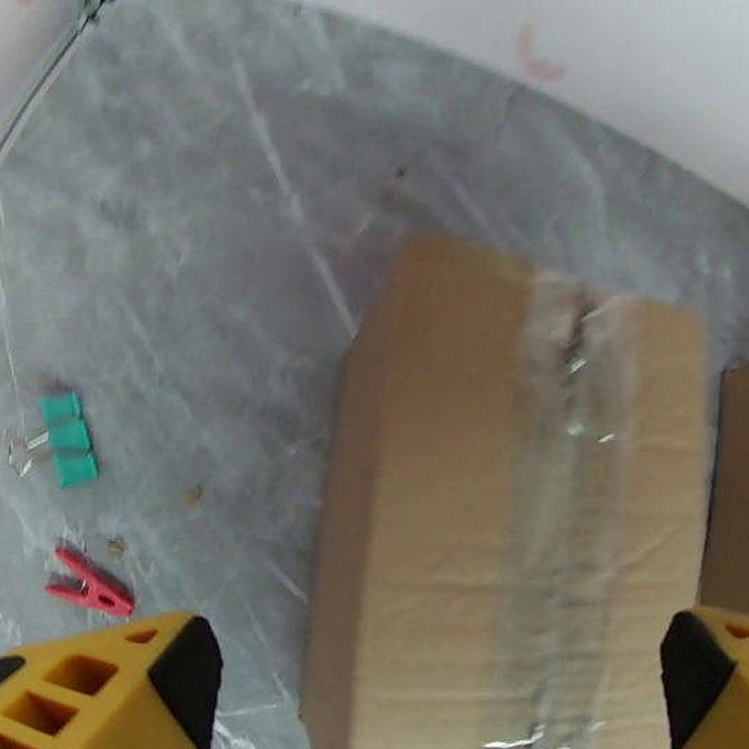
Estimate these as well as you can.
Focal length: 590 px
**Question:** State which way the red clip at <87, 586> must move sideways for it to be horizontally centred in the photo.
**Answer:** Right.

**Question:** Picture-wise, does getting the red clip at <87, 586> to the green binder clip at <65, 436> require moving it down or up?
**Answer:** Up.

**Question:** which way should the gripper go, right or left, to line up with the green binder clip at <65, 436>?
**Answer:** Left.

